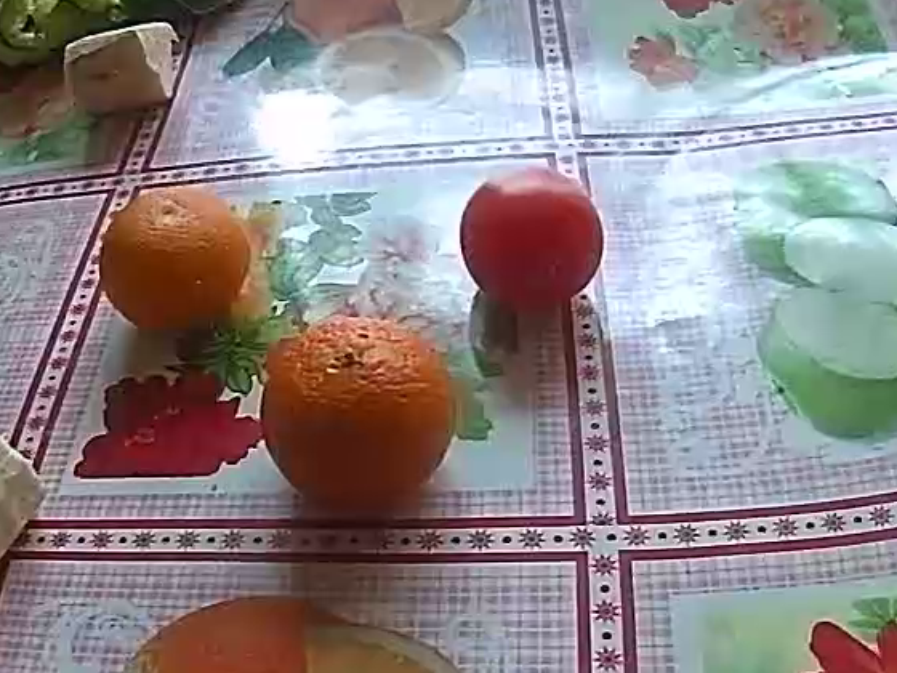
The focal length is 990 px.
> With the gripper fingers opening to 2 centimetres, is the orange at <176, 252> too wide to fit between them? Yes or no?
yes
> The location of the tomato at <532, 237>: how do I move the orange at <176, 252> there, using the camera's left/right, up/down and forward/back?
right: 7.6 centimetres, then up: 0.1 centimetres, then back: 1.5 centimetres
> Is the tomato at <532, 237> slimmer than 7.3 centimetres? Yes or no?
yes
